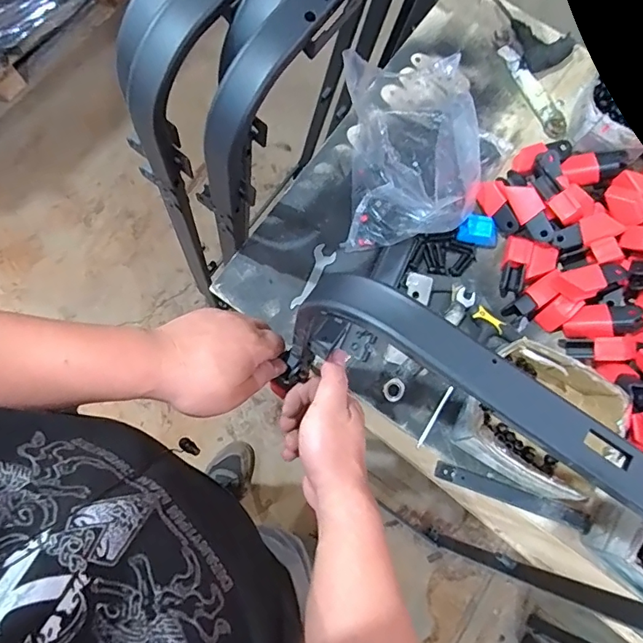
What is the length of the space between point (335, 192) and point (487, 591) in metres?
1.188

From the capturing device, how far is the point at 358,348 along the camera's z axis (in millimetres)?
606

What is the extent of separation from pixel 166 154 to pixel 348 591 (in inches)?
15.66

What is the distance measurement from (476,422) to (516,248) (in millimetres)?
244

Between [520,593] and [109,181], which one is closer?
[520,593]

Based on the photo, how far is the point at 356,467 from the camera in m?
0.390

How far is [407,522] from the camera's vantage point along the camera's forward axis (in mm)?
1298

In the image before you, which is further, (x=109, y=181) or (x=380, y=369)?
(x=109, y=181)

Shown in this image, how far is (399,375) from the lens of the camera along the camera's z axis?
1.915ft

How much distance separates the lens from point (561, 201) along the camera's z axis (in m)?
0.604

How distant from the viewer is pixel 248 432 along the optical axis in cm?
131.0

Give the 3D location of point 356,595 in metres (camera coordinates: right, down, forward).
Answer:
(0.025, 0.193, 0.335)

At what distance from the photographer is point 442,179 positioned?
651 millimetres

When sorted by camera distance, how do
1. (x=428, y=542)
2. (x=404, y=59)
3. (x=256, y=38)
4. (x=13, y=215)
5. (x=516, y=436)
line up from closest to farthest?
(x=256, y=38), (x=516, y=436), (x=404, y=59), (x=428, y=542), (x=13, y=215)

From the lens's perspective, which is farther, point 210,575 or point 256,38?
point 256,38

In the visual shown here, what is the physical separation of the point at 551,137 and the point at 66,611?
0.763 metres

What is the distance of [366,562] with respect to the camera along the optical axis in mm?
347

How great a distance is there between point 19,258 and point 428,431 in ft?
4.411

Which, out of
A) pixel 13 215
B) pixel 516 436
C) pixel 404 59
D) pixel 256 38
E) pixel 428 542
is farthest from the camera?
pixel 13 215

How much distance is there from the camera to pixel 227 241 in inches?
22.72

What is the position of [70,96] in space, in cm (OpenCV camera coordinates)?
(-83.7, -74.9, 158.8)

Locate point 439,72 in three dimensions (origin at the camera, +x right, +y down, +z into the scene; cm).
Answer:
(17.0, -35.7, 68.5)

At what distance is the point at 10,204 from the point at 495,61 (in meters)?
1.390
